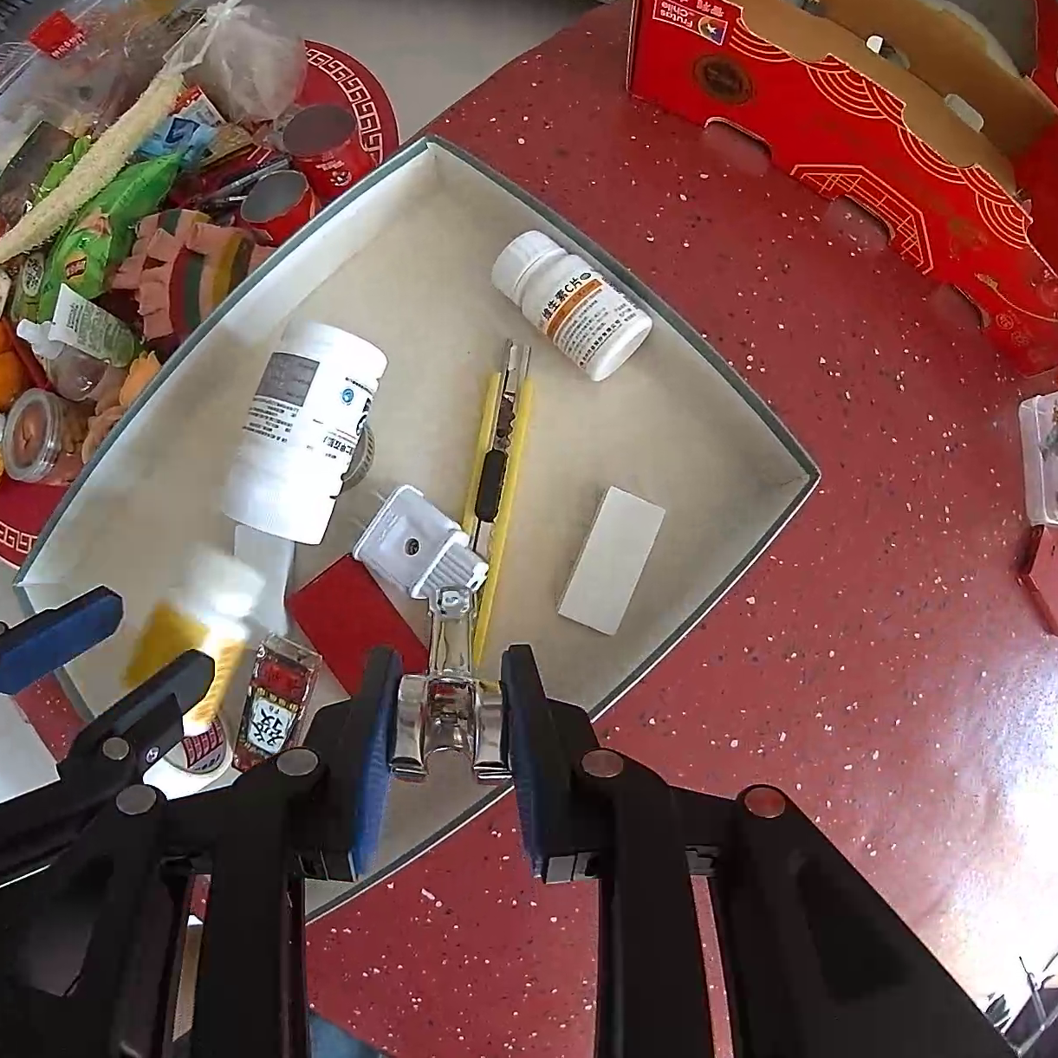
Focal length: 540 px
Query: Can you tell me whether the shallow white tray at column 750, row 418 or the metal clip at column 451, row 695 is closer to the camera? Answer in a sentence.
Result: In the comparison between the shallow white tray at column 750, row 418 and the metal clip at column 451, row 695, the closer to the camera is the metal clip.
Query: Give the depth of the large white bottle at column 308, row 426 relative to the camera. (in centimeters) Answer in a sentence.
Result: From the viewpoint of this photo, the large white bottle at column 308, row 426 is 16.0 cm away.
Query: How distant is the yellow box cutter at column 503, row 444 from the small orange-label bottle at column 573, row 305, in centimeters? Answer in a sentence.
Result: The actual distance between the small orange-label bottle at column 573, row 305 and the yellow box cutter at column 503, row 444 is close to 5.7 cm.
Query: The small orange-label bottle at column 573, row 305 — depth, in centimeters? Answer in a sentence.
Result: From the lens, the small orange-label bottle at column 573, row 305 is about 17.1 cm away.
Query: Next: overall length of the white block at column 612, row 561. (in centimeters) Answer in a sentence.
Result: At full length, the white block at column 612, row 561 measures close to 5.0 cm.
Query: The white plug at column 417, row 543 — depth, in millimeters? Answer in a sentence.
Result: The range from the camera to the white plug at column 417, row 543 is 183 mm.
